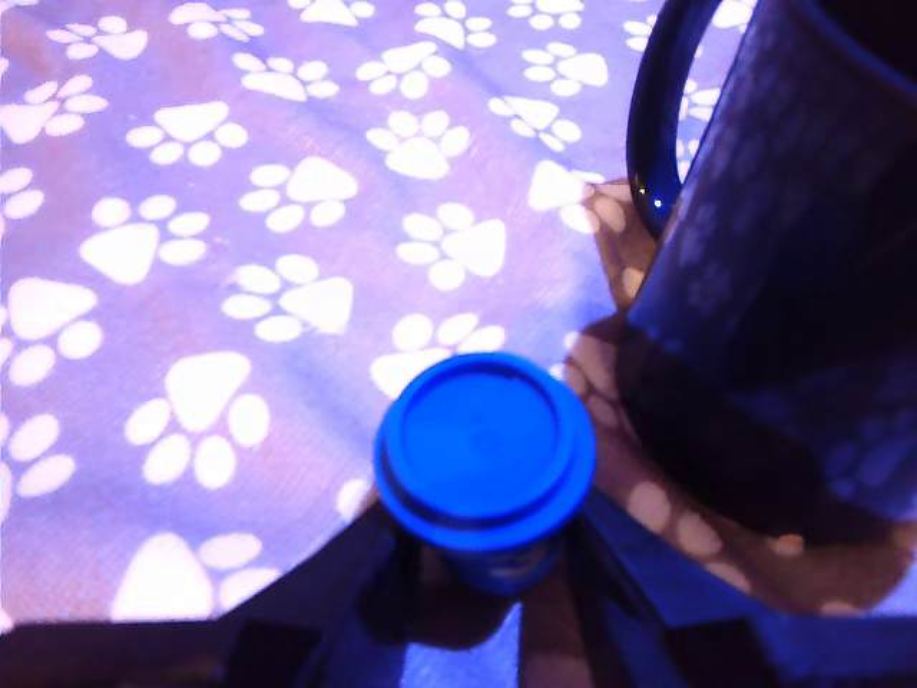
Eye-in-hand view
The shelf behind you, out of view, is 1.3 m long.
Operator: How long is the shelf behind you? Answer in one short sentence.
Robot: The shelf behind me is 1.3 m long.
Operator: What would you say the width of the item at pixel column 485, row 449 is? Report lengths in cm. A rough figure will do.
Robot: A gripper closing on the item at pixel column 485, row 449 needs an opening of about 3cm.
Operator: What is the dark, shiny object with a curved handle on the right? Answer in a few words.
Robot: A dark mug.
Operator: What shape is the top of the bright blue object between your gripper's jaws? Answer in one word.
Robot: Round
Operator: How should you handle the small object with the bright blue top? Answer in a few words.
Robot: Grip its sides gently, keeping it upright.
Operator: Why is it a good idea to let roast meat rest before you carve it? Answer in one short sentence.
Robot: Resting helps the meat keep its juices when it is cut.
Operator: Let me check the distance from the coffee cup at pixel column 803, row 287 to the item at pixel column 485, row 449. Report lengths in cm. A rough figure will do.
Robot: A straight line from the coffee cup at pixel column 803, row 287 to the item at pixel column 485, row 449 would be 5cm long.
